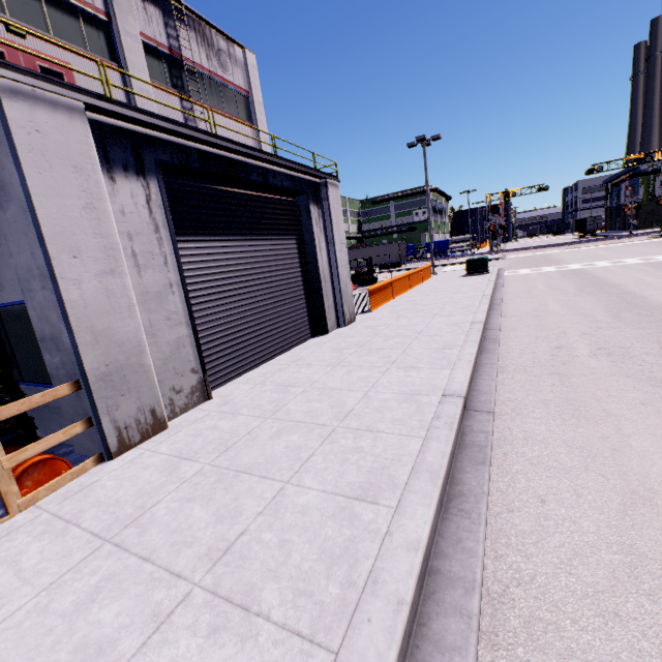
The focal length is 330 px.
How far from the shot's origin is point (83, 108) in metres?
4.50

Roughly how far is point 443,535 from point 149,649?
7.71 feet

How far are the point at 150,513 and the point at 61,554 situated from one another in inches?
29.7

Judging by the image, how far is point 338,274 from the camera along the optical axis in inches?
440

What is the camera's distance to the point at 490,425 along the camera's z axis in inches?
180

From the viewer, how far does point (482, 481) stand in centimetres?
354

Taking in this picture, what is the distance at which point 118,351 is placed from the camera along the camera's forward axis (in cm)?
482

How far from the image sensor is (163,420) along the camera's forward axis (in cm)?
542

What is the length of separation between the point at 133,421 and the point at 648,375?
27.1 feet

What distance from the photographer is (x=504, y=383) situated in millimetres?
5977

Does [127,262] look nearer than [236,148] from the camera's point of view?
Yes

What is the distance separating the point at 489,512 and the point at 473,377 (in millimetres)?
3367

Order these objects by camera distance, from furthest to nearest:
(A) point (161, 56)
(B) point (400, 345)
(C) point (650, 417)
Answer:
(A) point (161, 56) > (B) point (400, 345) > (C) point (650, 417)

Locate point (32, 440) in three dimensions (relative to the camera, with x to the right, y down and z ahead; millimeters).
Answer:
(-5036, 1842, 5586)

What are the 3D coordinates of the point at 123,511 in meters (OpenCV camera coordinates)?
(-2.25, 1.96, 3.59)

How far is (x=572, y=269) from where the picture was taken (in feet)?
65.7

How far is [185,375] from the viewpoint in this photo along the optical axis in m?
6.05

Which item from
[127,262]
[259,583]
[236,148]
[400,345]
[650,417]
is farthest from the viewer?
[400,345]

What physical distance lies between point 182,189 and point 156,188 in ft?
2.86

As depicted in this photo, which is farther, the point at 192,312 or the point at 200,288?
the point at 200,288

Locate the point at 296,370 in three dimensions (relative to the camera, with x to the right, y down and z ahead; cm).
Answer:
(-79, 91, 752)

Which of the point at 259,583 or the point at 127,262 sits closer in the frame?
the point at 259,583

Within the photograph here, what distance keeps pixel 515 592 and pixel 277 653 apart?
176 cm
